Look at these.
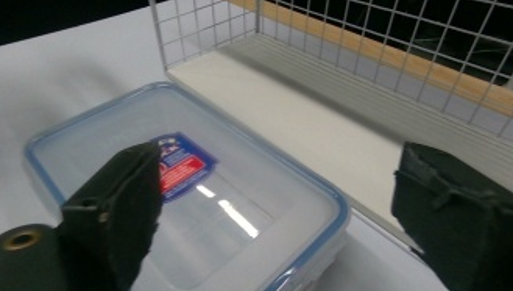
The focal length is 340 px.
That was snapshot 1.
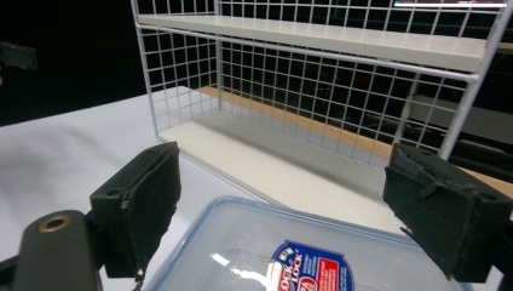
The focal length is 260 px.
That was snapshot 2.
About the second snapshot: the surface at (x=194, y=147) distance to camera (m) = 0.421
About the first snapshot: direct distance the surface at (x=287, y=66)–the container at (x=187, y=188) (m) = 0.258
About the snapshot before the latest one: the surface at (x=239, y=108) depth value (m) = 0.345
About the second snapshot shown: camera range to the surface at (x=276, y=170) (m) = 0.370
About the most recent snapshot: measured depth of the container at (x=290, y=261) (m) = 0.178
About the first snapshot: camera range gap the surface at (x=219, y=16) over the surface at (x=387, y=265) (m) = 0.318
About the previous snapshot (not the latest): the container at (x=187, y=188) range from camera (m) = 0.192
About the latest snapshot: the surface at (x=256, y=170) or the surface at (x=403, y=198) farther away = surface at (x=256, y=170)
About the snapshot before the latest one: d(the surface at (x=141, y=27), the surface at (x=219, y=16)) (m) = 0.125
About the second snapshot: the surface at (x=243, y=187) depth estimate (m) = 0.349
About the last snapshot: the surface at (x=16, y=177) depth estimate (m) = 0.354
